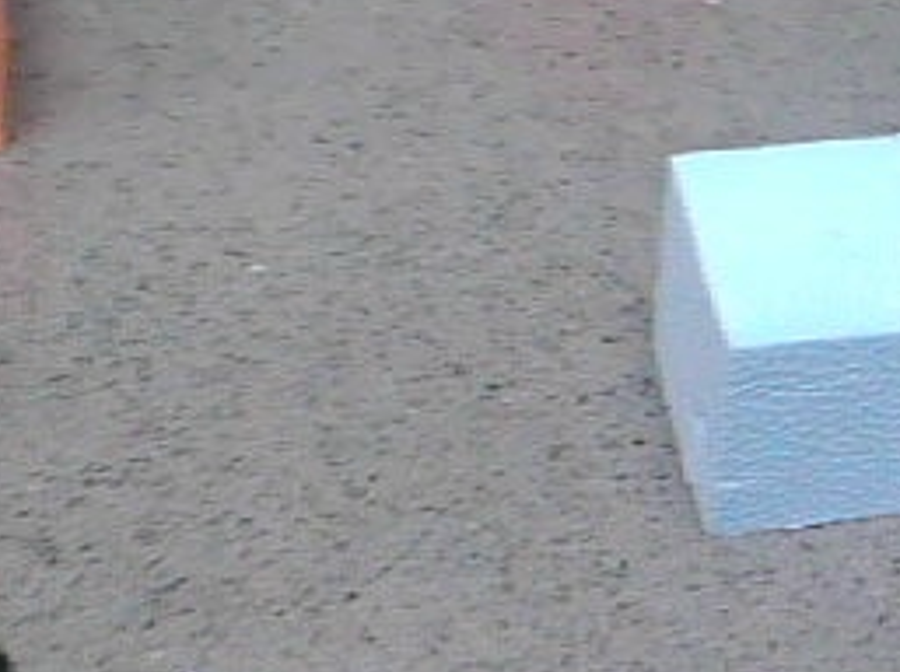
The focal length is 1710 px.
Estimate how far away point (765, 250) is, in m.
0.353
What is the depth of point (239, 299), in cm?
42.6
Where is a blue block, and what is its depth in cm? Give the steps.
Pixel: (835, 299)
Endpoints: (816, 146), (857, 515)
Span in pixels = sqrt((857 - 816)**2 + (515 - 146)**2) = 371 px
Real span ~ 8.1 cm
Depth = focal length * real span / span in pixels = 1710 * 8.1 / 371 = 37.3 cm
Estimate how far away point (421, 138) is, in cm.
47.3
